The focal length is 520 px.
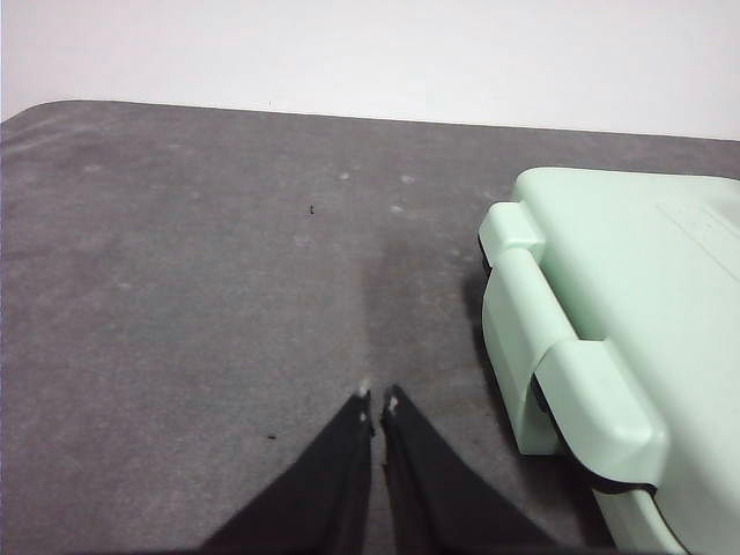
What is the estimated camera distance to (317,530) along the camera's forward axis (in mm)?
70

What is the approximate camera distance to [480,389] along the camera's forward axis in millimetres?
291

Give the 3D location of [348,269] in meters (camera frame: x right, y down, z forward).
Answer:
(-0.022, -0.006, 0.382)

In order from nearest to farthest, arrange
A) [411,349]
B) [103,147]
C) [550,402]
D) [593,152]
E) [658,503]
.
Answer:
[658,503]
[550,402]
[411,349]
[103,147]
[593,152]

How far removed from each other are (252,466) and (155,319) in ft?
0.41

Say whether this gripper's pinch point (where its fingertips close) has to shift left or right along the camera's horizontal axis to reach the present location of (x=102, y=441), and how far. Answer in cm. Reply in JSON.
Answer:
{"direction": "left", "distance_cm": 12.9}

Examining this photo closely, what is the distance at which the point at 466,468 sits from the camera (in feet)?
0.27

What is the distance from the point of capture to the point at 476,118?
695 millimetres

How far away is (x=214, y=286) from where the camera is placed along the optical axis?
13.83 inches

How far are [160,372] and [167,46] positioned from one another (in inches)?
18.91

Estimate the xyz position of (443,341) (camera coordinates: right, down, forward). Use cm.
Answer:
(4.0, 3.9, 32.3)

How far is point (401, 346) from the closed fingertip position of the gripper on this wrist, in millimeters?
194

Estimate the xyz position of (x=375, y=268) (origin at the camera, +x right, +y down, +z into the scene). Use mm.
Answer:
(-3, -7, 385)

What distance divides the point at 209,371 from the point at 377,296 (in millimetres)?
122

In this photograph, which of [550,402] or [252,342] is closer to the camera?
[550,402]

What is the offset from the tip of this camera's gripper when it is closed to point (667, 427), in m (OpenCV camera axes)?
(0.092, 0.018, 0.047)

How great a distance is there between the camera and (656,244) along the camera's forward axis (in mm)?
258

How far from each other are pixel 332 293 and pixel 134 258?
14.2 centimetres

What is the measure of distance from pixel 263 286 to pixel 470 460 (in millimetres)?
180

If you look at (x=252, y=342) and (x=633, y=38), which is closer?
(x=252, y=342)

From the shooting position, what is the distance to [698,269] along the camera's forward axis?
0.790 ft

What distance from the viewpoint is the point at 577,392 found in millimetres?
189

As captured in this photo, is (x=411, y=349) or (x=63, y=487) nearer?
(x=63, y=487)

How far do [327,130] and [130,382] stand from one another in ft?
1.44

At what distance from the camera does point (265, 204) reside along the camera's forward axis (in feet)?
1.50

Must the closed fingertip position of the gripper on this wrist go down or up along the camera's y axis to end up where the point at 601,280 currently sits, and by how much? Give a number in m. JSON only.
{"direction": "up", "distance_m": 0.029}

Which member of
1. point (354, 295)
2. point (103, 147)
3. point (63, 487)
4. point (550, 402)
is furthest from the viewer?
point (103, 147)
